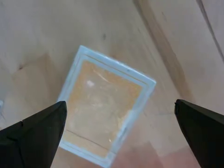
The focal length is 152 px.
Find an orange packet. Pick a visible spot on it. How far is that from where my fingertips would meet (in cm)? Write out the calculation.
Where the fingertips would meet: pixel (124, 108), depth ≈ 10.9 cm
Orange packet: pixel (103, 116), depth ≈ 15.8 cm
Ahead = object depth - fingertip depth = 15.8 - 10.9 = 4.9 cm
Right of the fingertips ≈ -1.7 cm
Down from the fingertips ≈ 1.7 cm
Straight-line distance = √(ahead² + right² + down²) = √(4.9² + (-1.7)² + 1.7²) = 5.5 cm
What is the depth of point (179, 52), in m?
0.14
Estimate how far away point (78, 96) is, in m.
0.15
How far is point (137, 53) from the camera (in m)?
0.14
